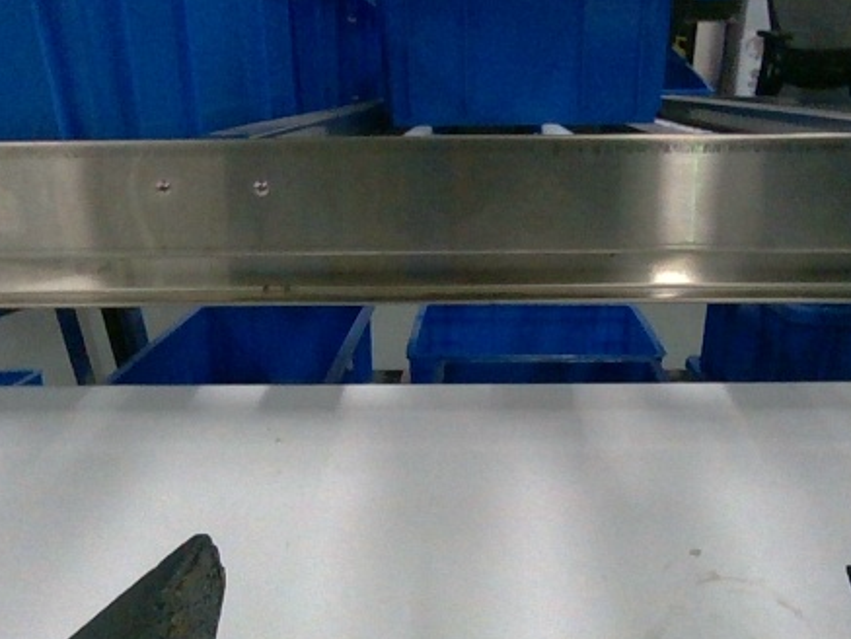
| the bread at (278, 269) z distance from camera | Not found |
